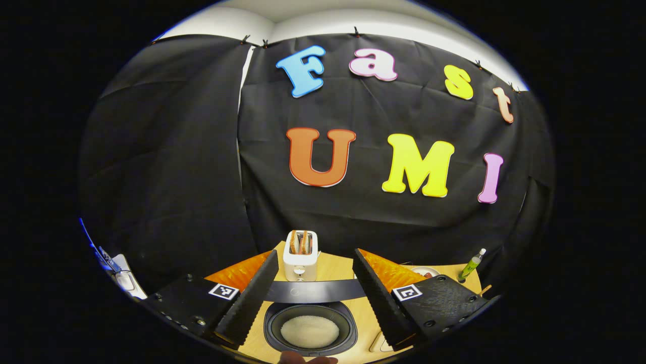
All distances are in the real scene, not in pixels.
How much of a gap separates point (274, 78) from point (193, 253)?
108.5 cm

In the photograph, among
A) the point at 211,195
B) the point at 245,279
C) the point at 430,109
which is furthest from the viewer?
the point at 211,195

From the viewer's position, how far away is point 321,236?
0.772 m

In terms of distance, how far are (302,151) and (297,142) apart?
0.191 ft

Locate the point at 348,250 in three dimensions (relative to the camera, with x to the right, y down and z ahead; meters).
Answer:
(0.144, 0.390, 0.760)

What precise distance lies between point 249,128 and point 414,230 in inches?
39.45

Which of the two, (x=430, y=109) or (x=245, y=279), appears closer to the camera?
(x=245, y=279)

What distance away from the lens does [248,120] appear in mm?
703

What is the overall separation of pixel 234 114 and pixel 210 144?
8.52 inches

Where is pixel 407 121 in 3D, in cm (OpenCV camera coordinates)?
(37.2, -30.6, 58.0)

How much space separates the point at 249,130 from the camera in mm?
718

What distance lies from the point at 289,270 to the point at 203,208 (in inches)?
20.34

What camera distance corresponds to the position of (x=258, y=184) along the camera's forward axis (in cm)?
79.2

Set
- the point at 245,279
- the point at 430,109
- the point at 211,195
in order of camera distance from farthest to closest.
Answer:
the point at 211,195
the point at 430,109
the point at 245,279

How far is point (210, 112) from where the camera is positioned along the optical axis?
0.538 metres

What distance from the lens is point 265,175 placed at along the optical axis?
0.764m

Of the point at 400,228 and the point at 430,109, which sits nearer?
the point at 430,109

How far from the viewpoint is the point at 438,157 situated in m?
0.573

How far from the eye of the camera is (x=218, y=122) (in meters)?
0.593

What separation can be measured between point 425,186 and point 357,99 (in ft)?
1.757

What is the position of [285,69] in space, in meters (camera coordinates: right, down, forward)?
(-0.180, -0.666, 0.611)

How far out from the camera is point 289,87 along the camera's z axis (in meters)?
0.648
